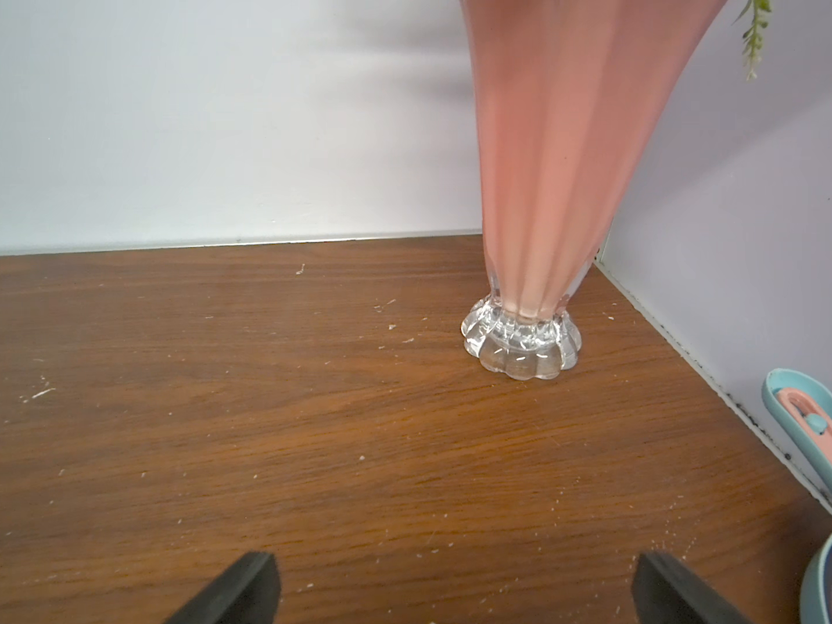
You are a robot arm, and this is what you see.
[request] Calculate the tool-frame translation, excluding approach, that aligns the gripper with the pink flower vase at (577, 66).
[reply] 5.3 cm to the right and 11.3 cm up.
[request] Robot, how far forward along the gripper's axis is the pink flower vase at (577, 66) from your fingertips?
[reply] 12.4 cm.
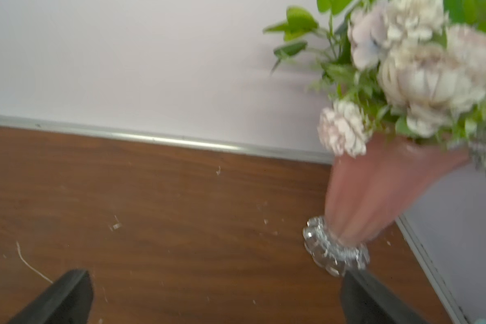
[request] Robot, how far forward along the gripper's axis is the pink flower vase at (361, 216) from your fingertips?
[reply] 18.9 cm.
